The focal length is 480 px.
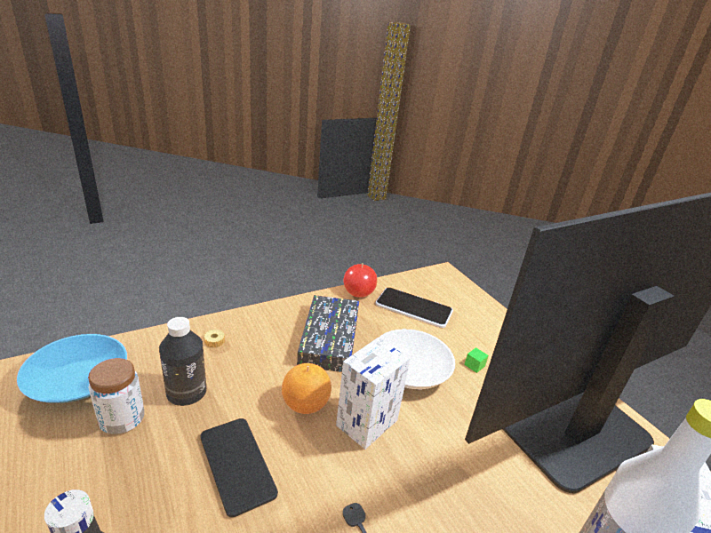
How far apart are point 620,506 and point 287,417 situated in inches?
17.99

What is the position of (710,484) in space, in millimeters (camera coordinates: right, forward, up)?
(446, 597, -274)

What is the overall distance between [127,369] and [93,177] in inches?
85.81

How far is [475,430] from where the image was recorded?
602 mm

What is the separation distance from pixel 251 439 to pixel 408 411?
9.92 inches

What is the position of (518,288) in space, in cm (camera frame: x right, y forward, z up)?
(16.8, 48.8, -2.2)

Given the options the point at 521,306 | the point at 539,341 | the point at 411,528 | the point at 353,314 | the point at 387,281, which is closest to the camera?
the point at 521,306

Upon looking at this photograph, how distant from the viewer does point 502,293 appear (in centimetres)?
239.4

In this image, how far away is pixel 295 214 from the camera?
293.5 cm

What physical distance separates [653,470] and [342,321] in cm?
55.4

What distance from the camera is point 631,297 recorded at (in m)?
0.62

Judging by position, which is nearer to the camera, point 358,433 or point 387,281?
point 358,433

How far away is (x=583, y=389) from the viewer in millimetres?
707

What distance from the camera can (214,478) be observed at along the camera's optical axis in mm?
636

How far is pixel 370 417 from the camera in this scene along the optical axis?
670 millimetres

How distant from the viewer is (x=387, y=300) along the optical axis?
1025 mm

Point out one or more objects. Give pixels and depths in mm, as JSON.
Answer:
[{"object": "phone", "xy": [238, 467], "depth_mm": 651}, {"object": "key", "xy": [355, 515], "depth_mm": 614}, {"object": "bottle", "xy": [182, 363], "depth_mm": 698}, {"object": "box", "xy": [329, 332], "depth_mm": 872}]

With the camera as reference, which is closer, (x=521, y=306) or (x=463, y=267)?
(x=521, y=306)
